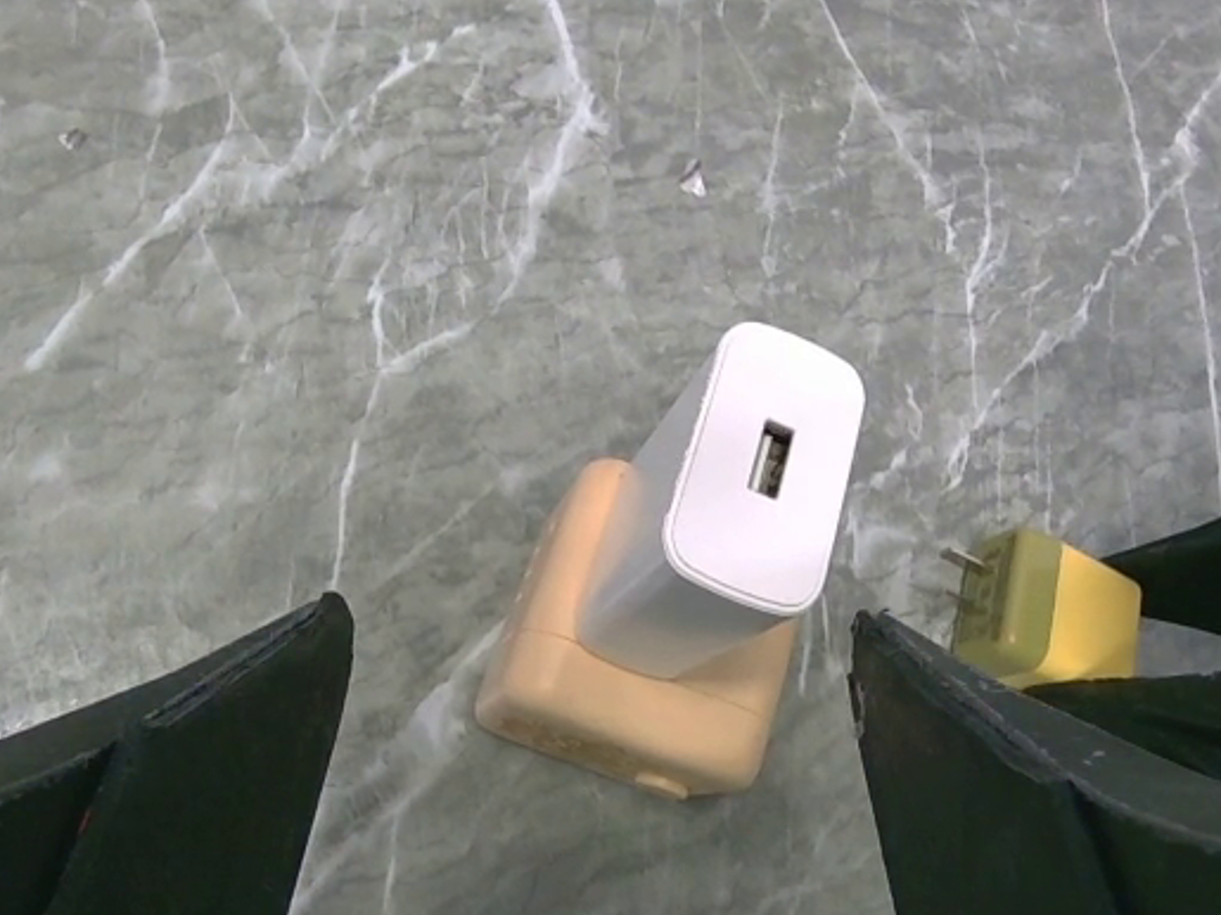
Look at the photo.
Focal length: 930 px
Which horizontal direction in the image must a gripper holding the yellow adapter go to deliver it to the beige socket cube located at (688, 736), right or left?
=> left
Should a gripper that must stay clear of the beige socket cube located at (688, 736) avoid moving left from the yellow adapter, as seen by the camera?
=> yes
With focus locked on the yellow adapter, does the white plug charger sit behind the focus or in front of the focus?
=> in front of the focus
Were both items moved onto the same ray from the camera without changing their distances, which would be the occluder, the white plug charger or the yellow adapter?
=> the white plug charger
If you pan a magnifier downward starting at the photo's top edge, which of the white plug charger or the beige socket cube located at (688, 736) does it pass over first?
=> the white plug charger
